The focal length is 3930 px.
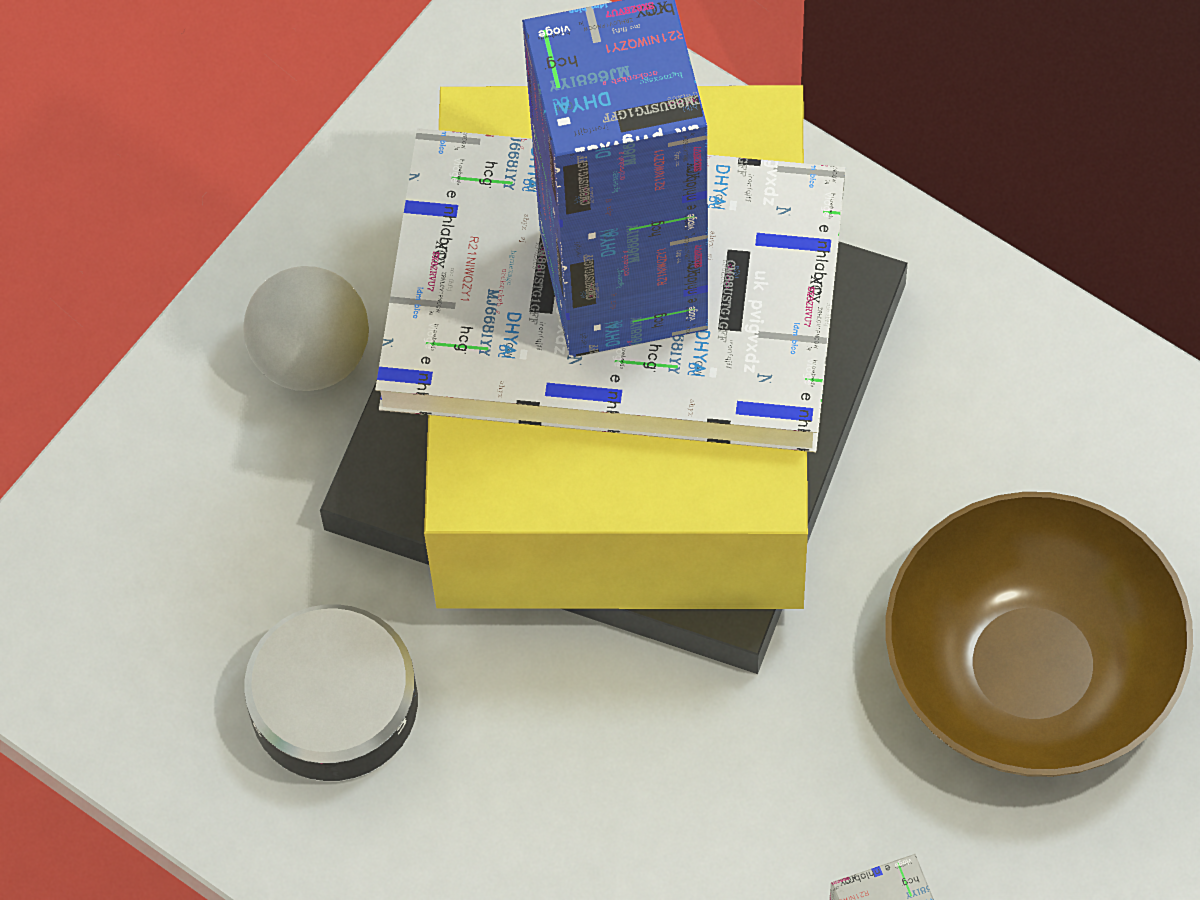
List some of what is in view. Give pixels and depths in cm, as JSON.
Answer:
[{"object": "can", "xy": [331, 692], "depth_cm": 195.4}, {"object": "ball", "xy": [306, 328], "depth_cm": 201.1}]

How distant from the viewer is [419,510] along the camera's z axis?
200.5 centimetres

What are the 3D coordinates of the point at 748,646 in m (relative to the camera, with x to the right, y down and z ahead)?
(0.074, 0.098, 1.968)

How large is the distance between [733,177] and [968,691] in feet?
0.933

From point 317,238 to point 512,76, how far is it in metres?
0.143

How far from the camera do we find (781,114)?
1.990m

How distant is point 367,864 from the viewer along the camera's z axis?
1952 mm

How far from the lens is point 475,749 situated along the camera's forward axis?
1977 mm

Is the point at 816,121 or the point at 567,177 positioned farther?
the point at 816,121

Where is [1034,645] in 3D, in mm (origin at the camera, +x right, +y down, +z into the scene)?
(220, 99, 1988)

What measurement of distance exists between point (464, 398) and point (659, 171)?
0.640 ft

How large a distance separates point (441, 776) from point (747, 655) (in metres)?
0.165

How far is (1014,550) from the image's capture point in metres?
1.997

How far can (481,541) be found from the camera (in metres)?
1.904

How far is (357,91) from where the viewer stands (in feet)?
7.027

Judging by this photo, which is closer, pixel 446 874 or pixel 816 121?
pixel 446 874

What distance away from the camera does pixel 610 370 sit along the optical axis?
190.5 cm
